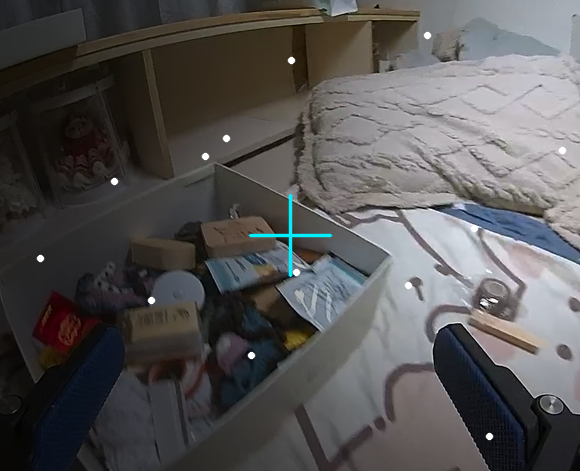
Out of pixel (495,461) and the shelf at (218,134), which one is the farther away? The farther one is the shelf at (218,134).
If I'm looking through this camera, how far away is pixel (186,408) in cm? It's roughly 24.7 centimeters from the lens.
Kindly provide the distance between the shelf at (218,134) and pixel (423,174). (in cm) Roughly 50.0 centimeters in a straight line.
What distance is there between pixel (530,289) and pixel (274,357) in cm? approx 36.7 centimeters
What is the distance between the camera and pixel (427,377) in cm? Depth: 34.0 centimeters.
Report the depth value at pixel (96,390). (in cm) Roughly 8.5 centimeters.
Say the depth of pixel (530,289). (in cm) About 41.4 centimeters.
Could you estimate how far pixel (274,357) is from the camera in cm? About 26.3 centimeters.
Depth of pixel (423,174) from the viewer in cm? Roughly 58.1 centimeters from the viewpoint.
